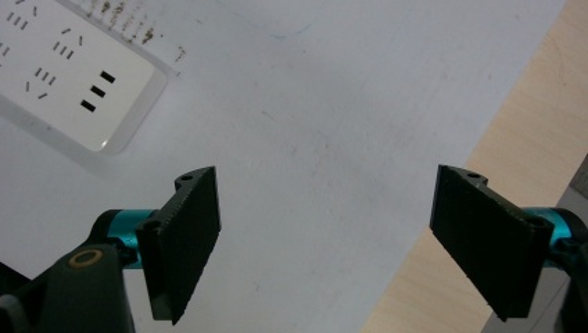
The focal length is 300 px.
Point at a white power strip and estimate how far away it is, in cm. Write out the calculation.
Position in the image: (76, 78)
Edge pixels: (36, 115), (93, 27)
Size in pixels = sqrt((93 - 36)**2 + (115 - 27)**2) = 105 px
Actual size ~ 8.4 cm
Depth = focal length * actual size / size in pixels = 300 * 8.4 / 105 = 24.0 cm
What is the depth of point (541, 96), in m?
0.300
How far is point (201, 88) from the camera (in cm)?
27.2
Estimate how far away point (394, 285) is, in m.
0.286
